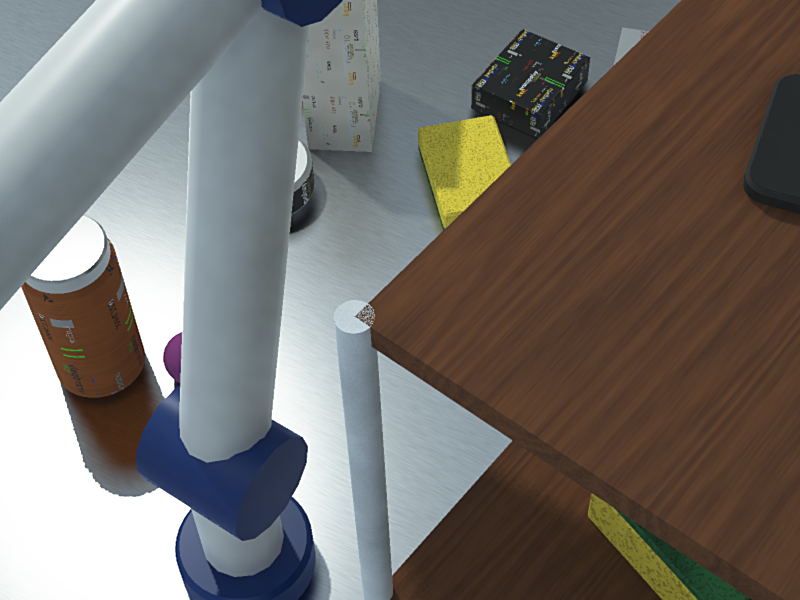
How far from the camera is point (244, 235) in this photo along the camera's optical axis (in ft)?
2.378

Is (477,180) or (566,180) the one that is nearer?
(566,180)

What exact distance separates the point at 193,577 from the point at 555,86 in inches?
21.97

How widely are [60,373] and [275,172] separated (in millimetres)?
425

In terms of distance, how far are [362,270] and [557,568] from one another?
48.6 centimetres

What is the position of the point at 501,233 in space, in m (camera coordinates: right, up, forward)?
(0.040, 0.026, 0.538)

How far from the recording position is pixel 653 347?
50.3cm

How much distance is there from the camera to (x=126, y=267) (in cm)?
116.0

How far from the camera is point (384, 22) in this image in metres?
1.339

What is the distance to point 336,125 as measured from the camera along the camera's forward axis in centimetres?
121.0

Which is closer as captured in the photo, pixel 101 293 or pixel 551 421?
pixel 551 421

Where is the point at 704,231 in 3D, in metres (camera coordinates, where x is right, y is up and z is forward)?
(0.119, 0.027, 0.536)

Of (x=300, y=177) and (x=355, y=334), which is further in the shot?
(x=300, y=177)

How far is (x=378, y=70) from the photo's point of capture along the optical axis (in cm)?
126.0

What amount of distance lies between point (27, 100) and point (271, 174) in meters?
0.167

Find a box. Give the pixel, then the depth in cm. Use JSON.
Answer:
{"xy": [530, 83], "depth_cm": 123.8}

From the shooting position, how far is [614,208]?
1.786ft

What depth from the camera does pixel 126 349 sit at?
1.052 m
